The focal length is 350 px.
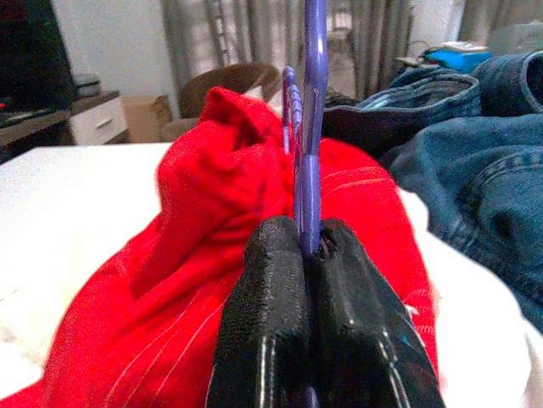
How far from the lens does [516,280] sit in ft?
0.565

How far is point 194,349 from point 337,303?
8.1cm

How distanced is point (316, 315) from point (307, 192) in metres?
0.029

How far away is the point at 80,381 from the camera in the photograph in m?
0.124

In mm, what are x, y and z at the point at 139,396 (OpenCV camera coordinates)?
(-44, 62, 114)

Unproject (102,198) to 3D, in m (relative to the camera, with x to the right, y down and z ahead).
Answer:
(-0.256, -0.012, 0.520)

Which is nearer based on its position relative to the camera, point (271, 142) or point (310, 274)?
point (310, 274)

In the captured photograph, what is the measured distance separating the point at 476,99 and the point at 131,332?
0.236m

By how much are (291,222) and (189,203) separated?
72 mm

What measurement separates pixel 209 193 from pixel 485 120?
16.9cm

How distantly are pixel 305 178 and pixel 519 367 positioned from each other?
0.467ft

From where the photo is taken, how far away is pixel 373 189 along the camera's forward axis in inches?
7.37

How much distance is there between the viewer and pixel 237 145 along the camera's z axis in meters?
0.210

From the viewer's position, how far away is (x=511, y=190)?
166 mm

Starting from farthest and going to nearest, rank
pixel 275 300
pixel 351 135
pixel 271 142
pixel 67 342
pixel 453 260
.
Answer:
pixel 351 135 → pixel 271 142 → pixel 453 260 → pixel 67 342 → pixel 275 300

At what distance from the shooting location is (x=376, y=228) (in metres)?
0.164

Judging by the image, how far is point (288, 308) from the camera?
0.200 feet

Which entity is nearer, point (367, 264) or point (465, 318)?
point (367, 264)

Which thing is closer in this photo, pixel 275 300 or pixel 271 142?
pixel 275 300

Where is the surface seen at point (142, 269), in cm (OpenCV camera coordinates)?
(-5.7, 2.7, 15.1)

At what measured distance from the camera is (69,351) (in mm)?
135

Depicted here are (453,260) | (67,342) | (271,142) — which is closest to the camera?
(67,342)

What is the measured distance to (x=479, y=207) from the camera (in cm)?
17.6
